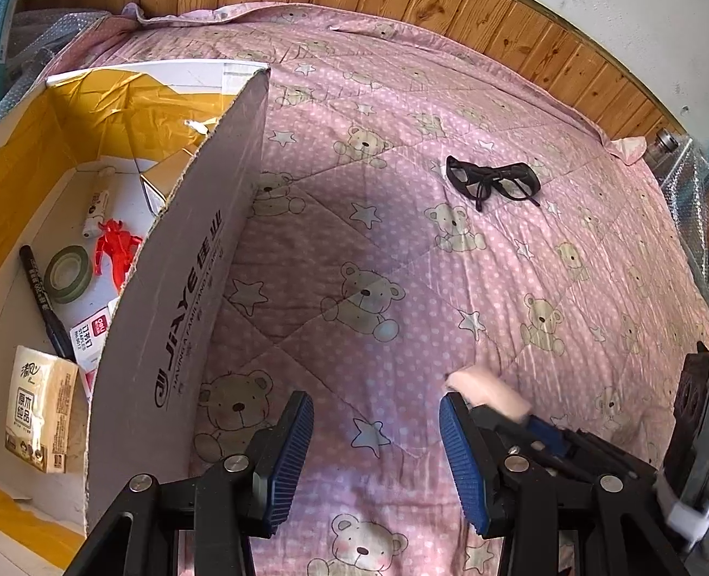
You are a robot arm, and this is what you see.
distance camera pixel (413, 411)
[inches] Looks like 8.6 in.
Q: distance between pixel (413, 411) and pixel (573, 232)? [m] Estimated: 0.344 m.
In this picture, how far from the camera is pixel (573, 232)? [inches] Estimated at 15.0 in.
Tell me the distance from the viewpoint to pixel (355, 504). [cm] Depth: 17.5 cm.
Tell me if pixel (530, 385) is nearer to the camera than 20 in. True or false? True
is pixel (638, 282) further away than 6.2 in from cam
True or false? True
